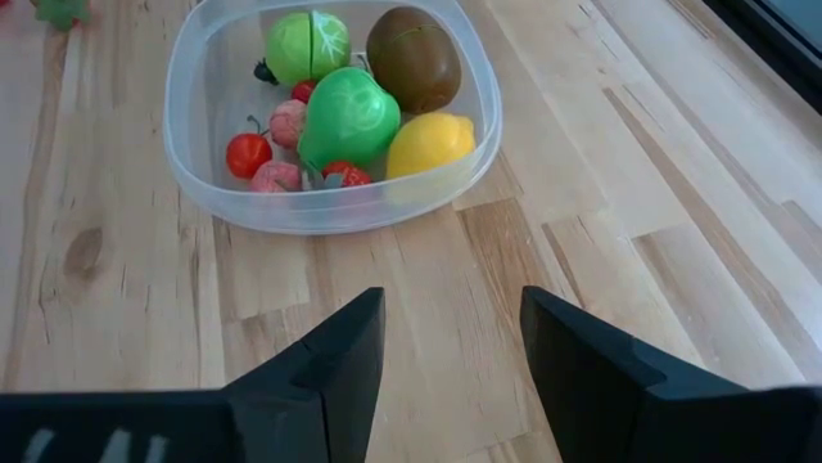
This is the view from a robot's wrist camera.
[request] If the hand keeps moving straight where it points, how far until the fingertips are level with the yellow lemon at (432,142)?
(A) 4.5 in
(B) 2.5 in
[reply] (A)
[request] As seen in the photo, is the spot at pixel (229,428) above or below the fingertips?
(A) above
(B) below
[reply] (B)
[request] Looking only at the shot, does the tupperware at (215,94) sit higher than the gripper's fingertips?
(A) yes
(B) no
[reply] (A)
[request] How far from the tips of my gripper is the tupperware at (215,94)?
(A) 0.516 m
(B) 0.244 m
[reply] (B)
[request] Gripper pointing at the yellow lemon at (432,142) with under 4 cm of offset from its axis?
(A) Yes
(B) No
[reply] (A)
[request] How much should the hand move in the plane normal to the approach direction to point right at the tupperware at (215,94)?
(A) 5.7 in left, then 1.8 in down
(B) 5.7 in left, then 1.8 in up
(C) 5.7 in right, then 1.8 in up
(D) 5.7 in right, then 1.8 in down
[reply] (B)
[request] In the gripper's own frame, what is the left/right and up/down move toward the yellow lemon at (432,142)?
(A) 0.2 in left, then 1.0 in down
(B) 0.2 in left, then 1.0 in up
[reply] (B)
